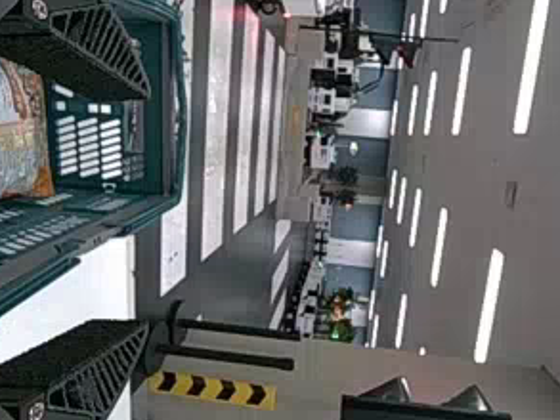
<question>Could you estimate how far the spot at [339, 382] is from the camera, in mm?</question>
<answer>Estimated at 2675 millimeters.</answer>
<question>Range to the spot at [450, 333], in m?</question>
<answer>Roughly 5.33 meters from the viewpoint.</answer>
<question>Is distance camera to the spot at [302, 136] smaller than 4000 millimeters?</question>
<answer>No</answer>
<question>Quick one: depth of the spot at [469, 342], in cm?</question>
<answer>Somewhere near 460 centimeters.</answer>
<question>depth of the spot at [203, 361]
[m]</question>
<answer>About 2.77 meters.</answer>
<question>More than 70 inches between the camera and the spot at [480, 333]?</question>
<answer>Yes</answer>
